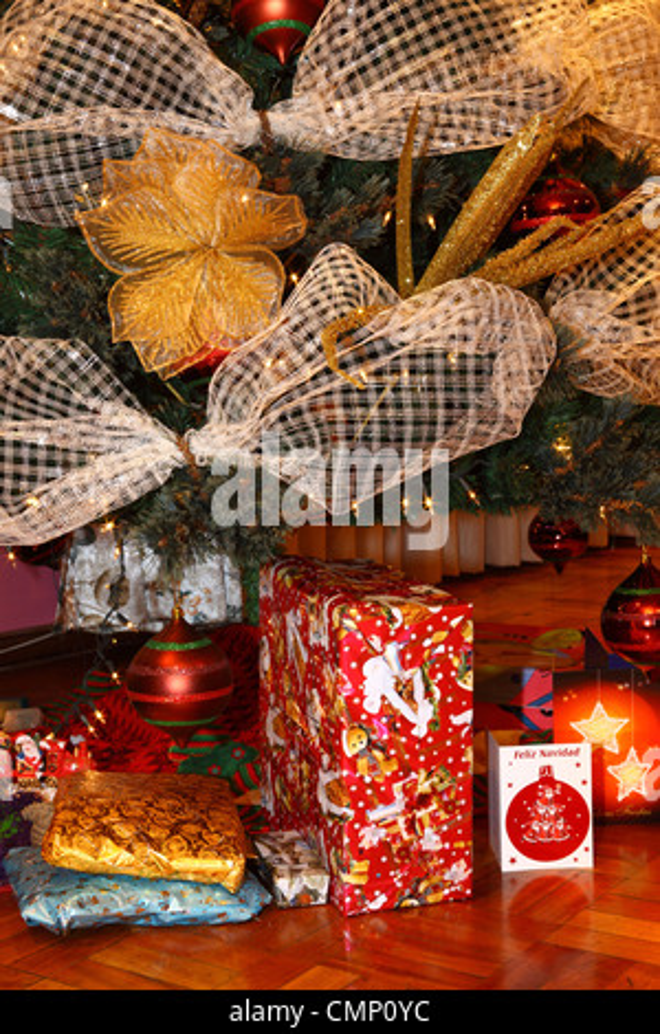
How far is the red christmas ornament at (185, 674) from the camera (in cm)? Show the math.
Opposite edges: (214, 639), (144, 721)
Actual span ≈ 8.9 cm
Apparent span = √((214 - 144)² + (721 - 639)²) = 108 px
Focal length ≈ 1150 px
Distance = focal length × actual span / apparent span = 1150 × 8.9 / 108 = 94.8 cm
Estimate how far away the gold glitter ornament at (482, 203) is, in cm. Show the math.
Opposite edges: (546, 117), (430, 288)
Actual span ≈ 16.3 cm
Apparent span = √((546 - 430)² + (288 - 117)²) = 207 px
Distance = focal length × actual span / apparent span = 1150 × 16.3 / 207 = 90.6 cm
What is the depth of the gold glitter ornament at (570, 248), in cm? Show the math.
Opposite edges: (489, 282), (638, 217)
Actual span ≈ 12.8 cm
Apparent span = √((638 - 489)² + (282 - 217)²) = 163 px
Distance = focal length × actual span / apparent span = 1150 × 12.8 / 163 = 90.3 cm
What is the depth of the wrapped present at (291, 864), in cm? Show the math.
Opposite edges: (291, 830), (291, 907)
Actual span ≈ 6.4 cm
Apparent span = 907 - 830 = 77 px
Distance = focal length × actual span / apparent span = 1150 × 6.4 / 77 = 95.6 cm
